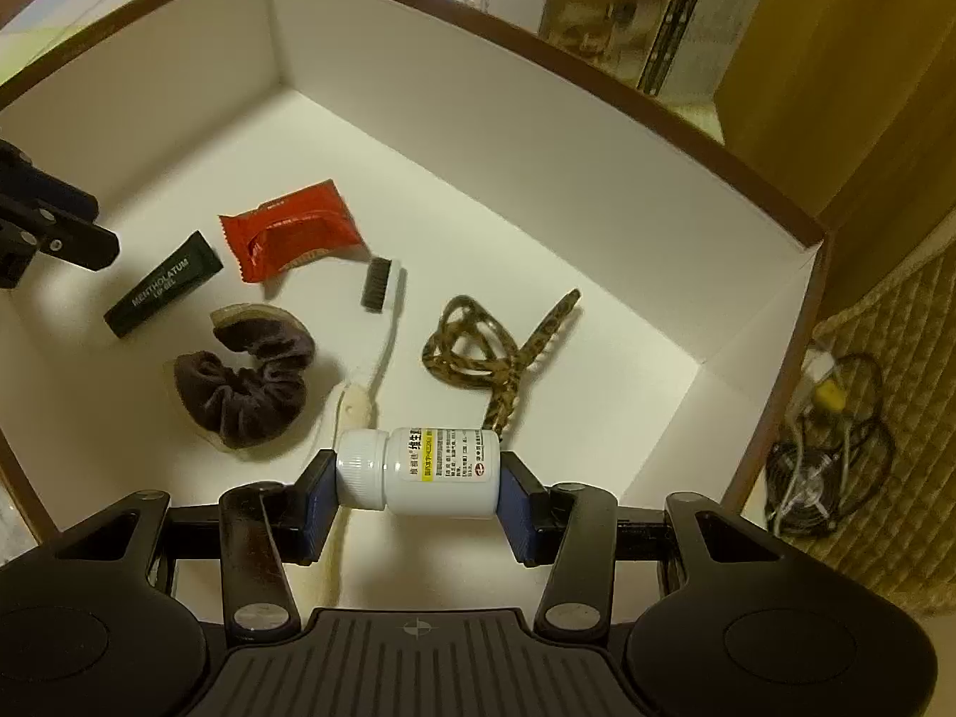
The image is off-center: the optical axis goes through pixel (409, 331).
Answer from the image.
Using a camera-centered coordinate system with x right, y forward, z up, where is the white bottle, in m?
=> (-0.002, 0.131, -0.034)
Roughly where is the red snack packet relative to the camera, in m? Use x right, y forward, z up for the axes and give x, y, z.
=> (-0.059, 0.260, 0.054)
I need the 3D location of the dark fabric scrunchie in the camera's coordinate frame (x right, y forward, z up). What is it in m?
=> (-0.068, 0.209, -0.030)
